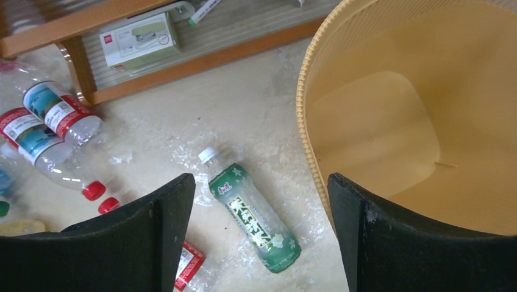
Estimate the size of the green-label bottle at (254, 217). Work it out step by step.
True span ~ 22.1 cm
Edges: (205, 149), (289, 265)
Apparent span = sqrt((289 - 205)**2 + (265 - 149)**2) = 143 px
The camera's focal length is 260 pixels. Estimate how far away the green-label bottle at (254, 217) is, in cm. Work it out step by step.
Depth = focal length * true span / apparent span = 260 * 22.1 / 143 = 40.2 cm
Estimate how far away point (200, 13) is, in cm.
41.7
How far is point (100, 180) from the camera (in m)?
0.471
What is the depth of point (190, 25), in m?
0.437
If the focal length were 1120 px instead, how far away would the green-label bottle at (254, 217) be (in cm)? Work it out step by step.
Depth = focal length * true span / apparent span = 1120 * 22.1 / 143 = 173.1 cm
